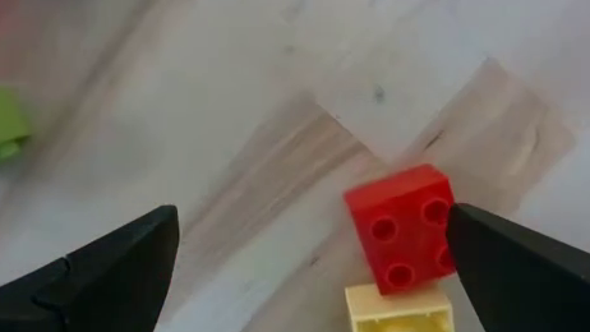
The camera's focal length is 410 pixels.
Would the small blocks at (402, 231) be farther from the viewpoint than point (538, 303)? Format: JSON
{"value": true}
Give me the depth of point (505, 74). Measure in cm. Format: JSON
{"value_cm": 13.8}
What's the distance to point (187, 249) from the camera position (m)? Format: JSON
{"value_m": 0.152}
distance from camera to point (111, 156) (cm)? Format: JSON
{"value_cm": 14.4}
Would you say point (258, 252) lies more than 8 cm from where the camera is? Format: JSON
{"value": true}
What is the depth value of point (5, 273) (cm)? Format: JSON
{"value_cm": 15.5}
